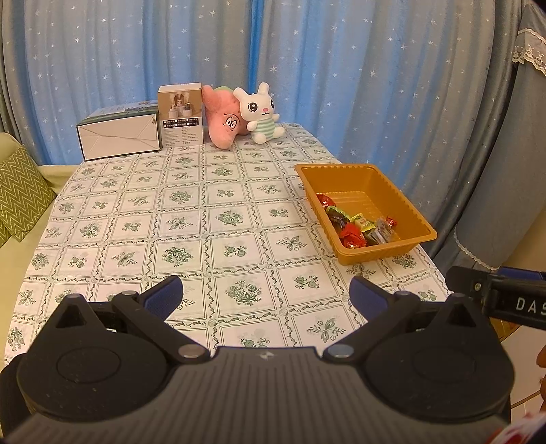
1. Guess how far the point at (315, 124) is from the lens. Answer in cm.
103.2cm
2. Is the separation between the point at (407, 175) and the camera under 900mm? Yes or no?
no
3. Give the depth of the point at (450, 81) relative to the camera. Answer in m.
0.817m
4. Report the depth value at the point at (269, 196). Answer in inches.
22.3in
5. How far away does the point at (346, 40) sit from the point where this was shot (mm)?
788mm
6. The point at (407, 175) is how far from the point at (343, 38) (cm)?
75.8cm
